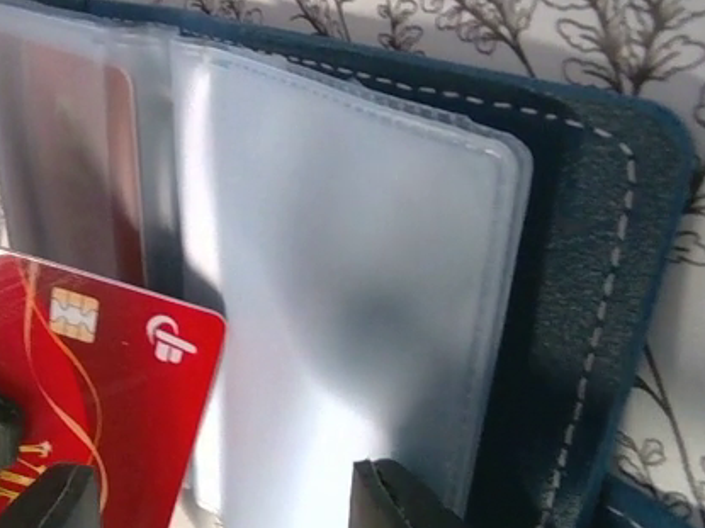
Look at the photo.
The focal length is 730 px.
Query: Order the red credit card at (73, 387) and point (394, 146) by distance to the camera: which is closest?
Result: point (394, 146)
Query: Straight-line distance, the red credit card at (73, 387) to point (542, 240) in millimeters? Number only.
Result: 95
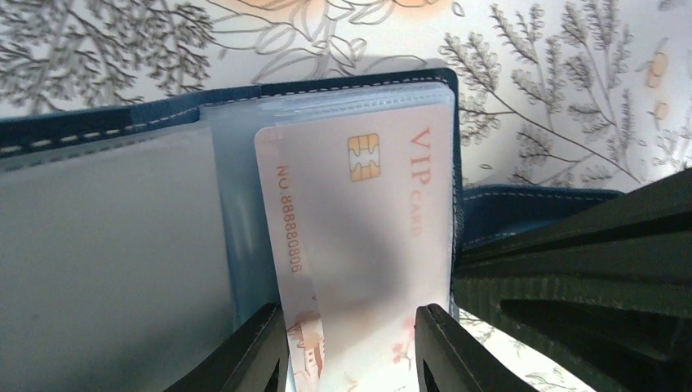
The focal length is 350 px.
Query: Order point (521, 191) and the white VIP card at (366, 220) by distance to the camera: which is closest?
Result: white VIP card at (366, 220)
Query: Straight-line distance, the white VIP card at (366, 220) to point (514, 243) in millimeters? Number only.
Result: 51
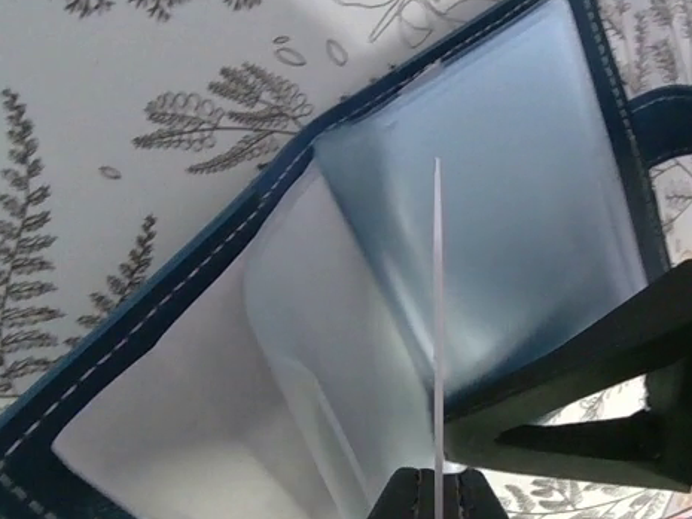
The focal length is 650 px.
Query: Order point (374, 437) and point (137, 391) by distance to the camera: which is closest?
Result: point (137, 391)
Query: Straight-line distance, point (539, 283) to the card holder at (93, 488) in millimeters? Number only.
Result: 109
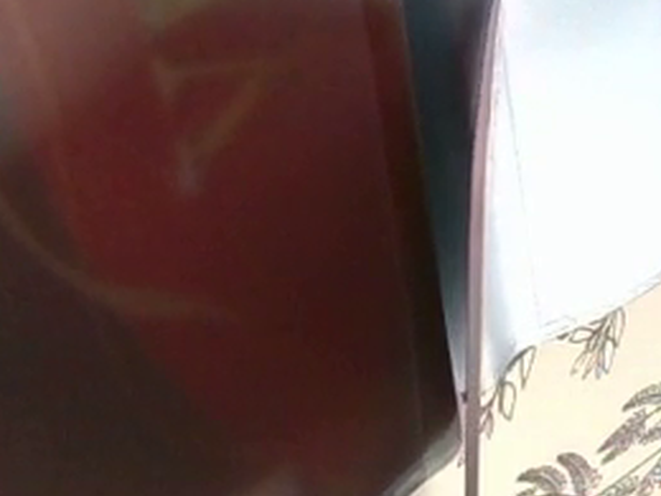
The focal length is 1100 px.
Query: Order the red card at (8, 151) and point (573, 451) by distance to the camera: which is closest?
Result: red card at (8, 151)
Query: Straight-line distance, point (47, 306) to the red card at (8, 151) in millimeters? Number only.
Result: 12
